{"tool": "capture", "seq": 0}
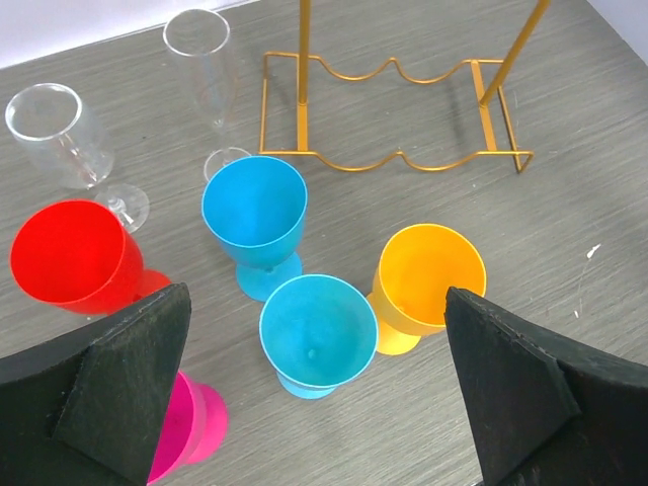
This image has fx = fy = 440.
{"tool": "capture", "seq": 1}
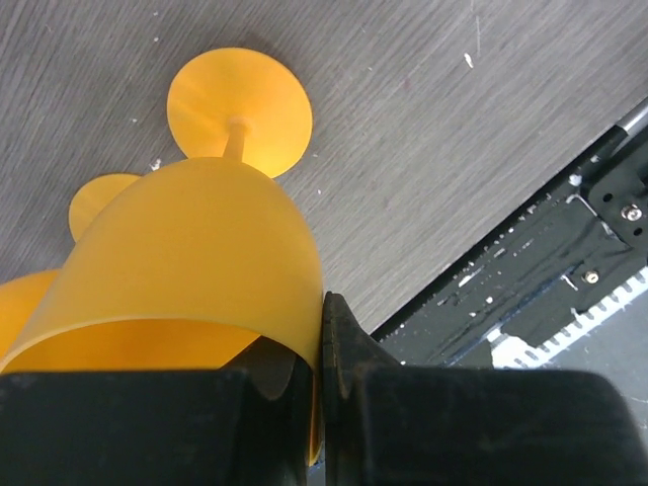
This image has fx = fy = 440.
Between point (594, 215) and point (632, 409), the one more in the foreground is point (594, 215).
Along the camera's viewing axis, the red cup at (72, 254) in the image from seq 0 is 15 in out.
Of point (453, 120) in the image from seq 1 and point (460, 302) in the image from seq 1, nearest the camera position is point (453, 120) in the image from seq 1.
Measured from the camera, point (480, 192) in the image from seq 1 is 11 in away.
